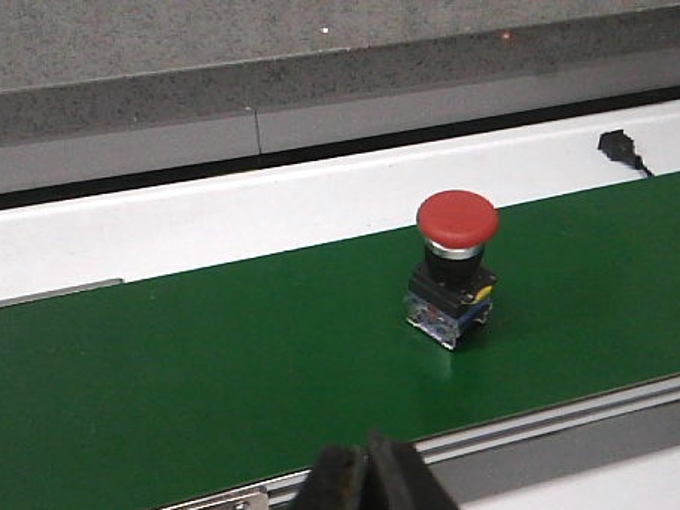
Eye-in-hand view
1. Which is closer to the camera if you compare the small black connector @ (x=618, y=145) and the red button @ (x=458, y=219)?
the red button
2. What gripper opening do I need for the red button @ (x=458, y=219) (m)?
0.035 meters
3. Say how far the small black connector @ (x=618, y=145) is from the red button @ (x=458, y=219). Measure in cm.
35.1 centimeters
